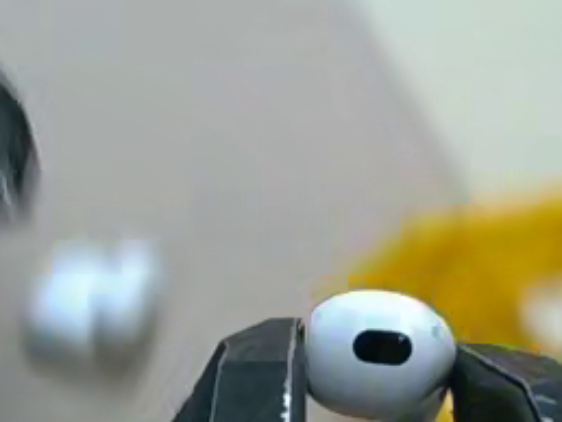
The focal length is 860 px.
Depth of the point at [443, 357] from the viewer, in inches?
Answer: About 3.7 inches.
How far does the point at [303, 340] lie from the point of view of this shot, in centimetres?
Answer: About 9.4 centimetres.
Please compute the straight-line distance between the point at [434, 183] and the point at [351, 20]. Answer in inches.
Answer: About 7.6 inches.
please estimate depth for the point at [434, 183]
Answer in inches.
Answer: About 19.3 inches.
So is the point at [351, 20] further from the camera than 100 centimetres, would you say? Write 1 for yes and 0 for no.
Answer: 0
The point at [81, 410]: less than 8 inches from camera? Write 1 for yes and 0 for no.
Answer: 0
